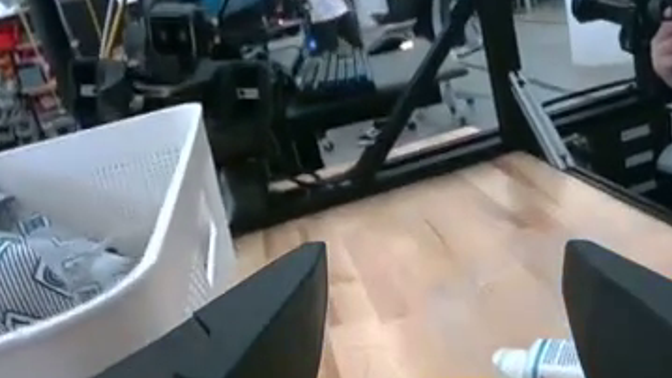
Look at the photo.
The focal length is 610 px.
What is the true 3D distance from the spot at (332, 317) to the spot at (438, 324)?
105 mm
How far is it from the spot at (555, 292) over to the spot at (161, 347)?
483 mm
How far into the scene is the spot at (581, 180), counting from the camera?
698 mm
The spot at (425, 373) is how far from the camera?
453 mm
Let me know the depth of the spot at (332, 317).
564 mm
Find which of the spot at (161, 347) and the spot at (555, 292) lies farther from the camera.
the spot at (555, 292)
